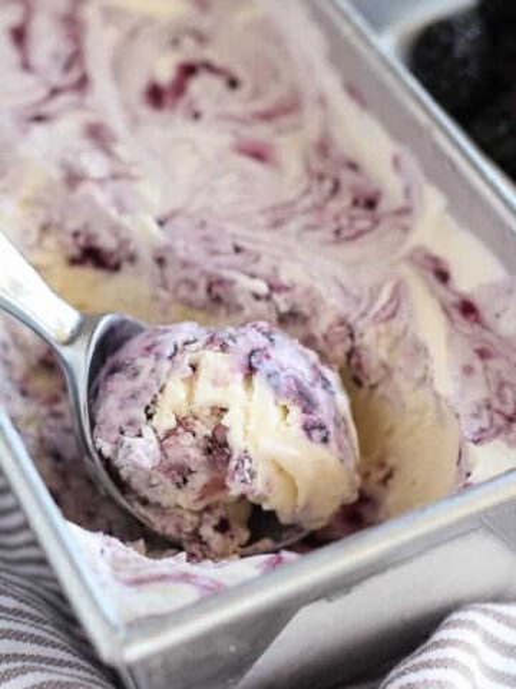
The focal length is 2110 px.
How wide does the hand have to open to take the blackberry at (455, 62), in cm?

roughly 2.0 cm

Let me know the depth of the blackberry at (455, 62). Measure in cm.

roughly 52.1 cm

